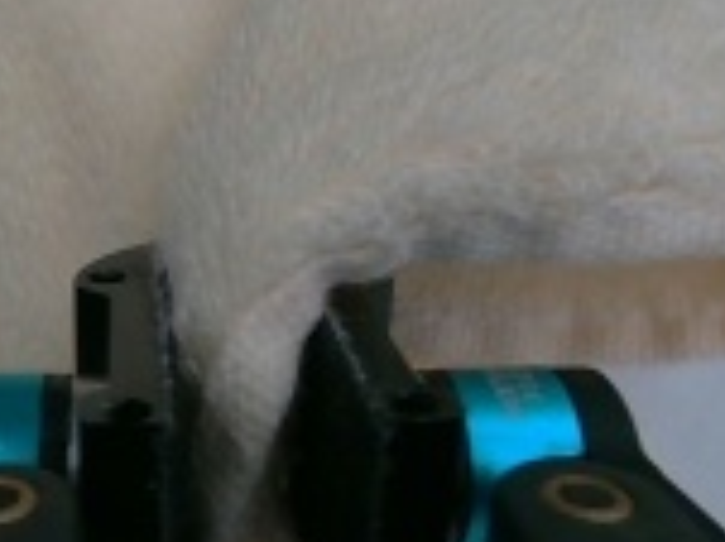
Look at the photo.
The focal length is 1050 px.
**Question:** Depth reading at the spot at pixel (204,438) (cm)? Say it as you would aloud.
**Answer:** nine centimetres

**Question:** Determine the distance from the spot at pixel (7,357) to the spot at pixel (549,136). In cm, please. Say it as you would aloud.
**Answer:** seven centimetres

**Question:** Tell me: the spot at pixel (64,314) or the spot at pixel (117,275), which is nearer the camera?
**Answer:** the spot at pixel (117,275)

